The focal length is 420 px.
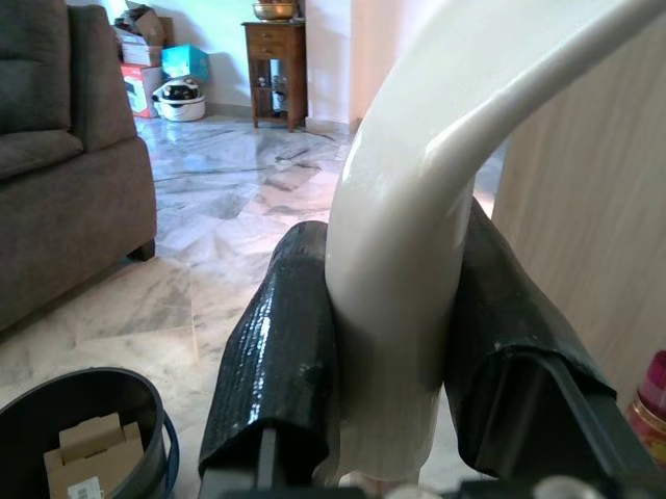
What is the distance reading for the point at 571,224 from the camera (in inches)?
31.78

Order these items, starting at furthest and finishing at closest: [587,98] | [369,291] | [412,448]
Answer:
[587,98], [412,448], [369,291]

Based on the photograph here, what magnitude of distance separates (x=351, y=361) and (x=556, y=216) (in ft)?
2.815

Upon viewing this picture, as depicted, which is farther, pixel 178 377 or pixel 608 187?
pixel 178 377

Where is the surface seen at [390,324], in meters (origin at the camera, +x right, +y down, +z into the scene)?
(0.008, 0.012, 0.063)

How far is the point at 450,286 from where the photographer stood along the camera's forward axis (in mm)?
62

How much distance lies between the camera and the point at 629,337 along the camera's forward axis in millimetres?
868

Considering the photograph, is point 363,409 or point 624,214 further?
point 624,214

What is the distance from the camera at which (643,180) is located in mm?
734

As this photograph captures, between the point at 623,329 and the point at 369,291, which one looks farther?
the point at 623,329

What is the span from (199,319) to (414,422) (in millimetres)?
1285

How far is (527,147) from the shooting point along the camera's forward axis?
77.3 centimetres

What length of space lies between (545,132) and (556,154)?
4.6cm

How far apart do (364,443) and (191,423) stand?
1.013 meters

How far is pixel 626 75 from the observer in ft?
2.176

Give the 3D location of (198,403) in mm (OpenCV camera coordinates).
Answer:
(-333, 385, 1010)

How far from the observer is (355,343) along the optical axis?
66mm

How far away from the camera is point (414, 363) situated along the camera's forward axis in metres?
0.068

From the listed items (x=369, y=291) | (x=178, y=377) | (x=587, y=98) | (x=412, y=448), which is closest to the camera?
(x=369, y=291)

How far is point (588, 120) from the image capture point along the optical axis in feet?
2.356

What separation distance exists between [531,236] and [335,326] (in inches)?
34.52

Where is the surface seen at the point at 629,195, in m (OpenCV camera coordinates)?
(0.524, -0.087, 0.753)

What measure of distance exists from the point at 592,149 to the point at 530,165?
0.102 m
